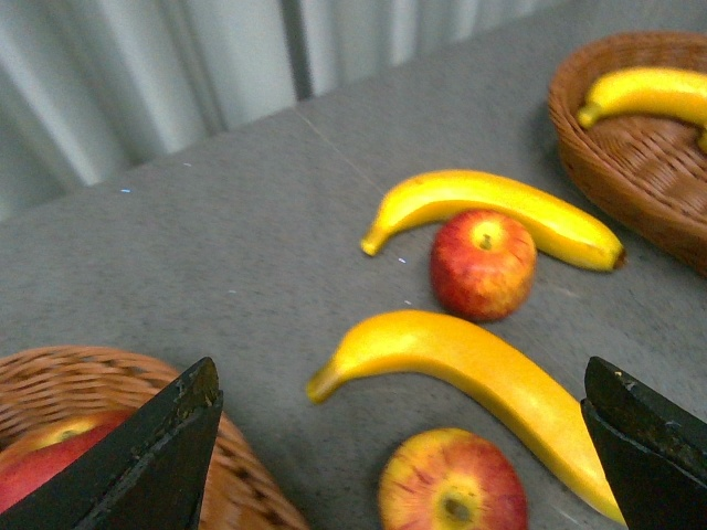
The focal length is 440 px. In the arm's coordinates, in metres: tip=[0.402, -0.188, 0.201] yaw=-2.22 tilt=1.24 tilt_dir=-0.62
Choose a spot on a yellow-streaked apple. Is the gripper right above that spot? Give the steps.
Yellow-streaked apple: at (447, 479)
Going straight down, the gripper lands at: (391, 494)
Offset right in the image ≈ 0.025 m
Offset up in the image ≈ 0.005 m
Image right, in the arm's axes = (cos(yaw), sin(yaw)) = (cos(-2.22), sin(-2.22)) = (-0.605, -0.797)
Image up, in the arm's axes = (-sin(yaw), cos(yaw)) = (0.797, -0.605)
Move = offset right * image right + offset up * image up = 0.025 * (-0.605, -0.797) + 0.005 * (0.797, -0.605) = (-0.011, -0.023) m
New position = tip + move = (0.402, -0.188) + (-0.011, -0.023) = (0.391, -0.211) m
Length of the move = sqrt((-0.011)^2 + (-0.023)^2) = 0.025 m
Lined up (within 0.02 m)? 0.025 >= 0.02, so no
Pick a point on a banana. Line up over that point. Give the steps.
Banana: at (435, 345)
Going straight down, the gripper lands at: (391, 494)
Offset right in the image ≈ 0.031 m
Offset up in the image ≈ 0.087 m
Image right, in the arm's axes = (cos(yaw), sin(yaw)) = (cos(-2.22), sin(-2.22)) = (-0.605, -0.797)
Image up, in the arm's axes = (-sin(yaw), cos(yaw)) = (0.797, -0.605)
Move = offset right * image right + offset up * image up = 0.031 * (-0.605, -0.797) + 0.087 * (0.797, -0.605) = (0.051, -0.077) m
New position = tip + move = (0.402, -0.188) + (0.051, -0.077) = (0.453, -0.265) m
Length of the move = sqrt(0.051^2 + (-0.077)^2) = 0.092 m
Lined up before the move (within 0.02 m)? 0.092 >= 0.02, so no
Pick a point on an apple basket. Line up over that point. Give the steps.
Apple basket: at (52, 383)
Going straight down, the gripper lands at: (391, 494)
Offset right in the image ≈ -0.179 m
Offset up in the image ≈ 0.052 m
Image right, in the arm's axes = (cos(yaw), sin(yaw)) = (cos(-2.22), sin(-2.22)) = (-0.605, -0.797)
Image up, in the arm's axes = (-sin(yaw), cos(yaw)) = (0.797, -0.605)
Move = offset right * image right + offset up * image up = -0.179 * (-0.605, -0.797) + 0.052 * (0.797, -0.605) = (0.150, 0.111) m
New position = tip + move = (0.402, -0.188) + (0.150, 0.111) = (0.552, -0.077) m
Length of the move = sqrt(0.150^2 + 0.111^2) = 0.187 m
Lined up before the move (within 0.02 m)? 0.187 >= 0.02, so no
